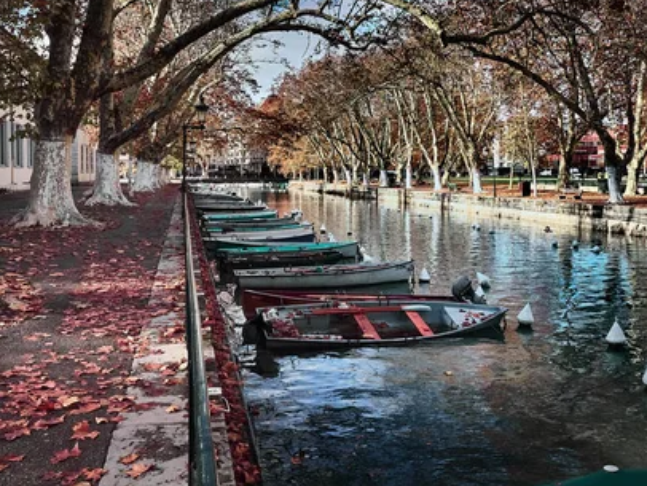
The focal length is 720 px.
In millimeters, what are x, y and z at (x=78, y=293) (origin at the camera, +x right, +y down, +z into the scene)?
(-3288, 679, 9747)

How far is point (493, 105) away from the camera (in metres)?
47.0

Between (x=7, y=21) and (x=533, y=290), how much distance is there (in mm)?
13074

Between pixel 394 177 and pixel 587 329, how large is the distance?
64.9m

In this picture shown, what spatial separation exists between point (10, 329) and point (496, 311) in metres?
7.50

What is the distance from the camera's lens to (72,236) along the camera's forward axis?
53.5ft

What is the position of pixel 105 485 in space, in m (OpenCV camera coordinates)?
(-1.19, 1.32, 4.02)

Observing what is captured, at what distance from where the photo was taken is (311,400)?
9.21 m

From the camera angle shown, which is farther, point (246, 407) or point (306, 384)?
point (306, 384)

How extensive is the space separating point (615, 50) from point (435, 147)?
20.6 metres

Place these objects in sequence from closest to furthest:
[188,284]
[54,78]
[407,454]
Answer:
[188,284] → [407,454] → [54,78]

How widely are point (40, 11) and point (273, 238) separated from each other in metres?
10.7

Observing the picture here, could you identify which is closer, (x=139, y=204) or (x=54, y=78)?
(x=54, y=78)

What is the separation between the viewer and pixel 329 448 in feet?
25.2

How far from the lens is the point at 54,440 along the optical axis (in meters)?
4.71

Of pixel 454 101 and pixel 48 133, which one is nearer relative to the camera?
pixel 48 133

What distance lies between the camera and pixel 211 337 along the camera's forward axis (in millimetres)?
9295

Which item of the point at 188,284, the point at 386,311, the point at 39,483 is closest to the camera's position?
the point at 39,483

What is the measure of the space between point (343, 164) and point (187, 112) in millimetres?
32734

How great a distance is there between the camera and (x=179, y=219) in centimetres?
2474

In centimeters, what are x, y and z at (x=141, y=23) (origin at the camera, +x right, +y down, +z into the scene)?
(-864, -1042, 3362)

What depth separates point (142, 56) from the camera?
20213 mm

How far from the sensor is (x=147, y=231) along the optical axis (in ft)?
62.5
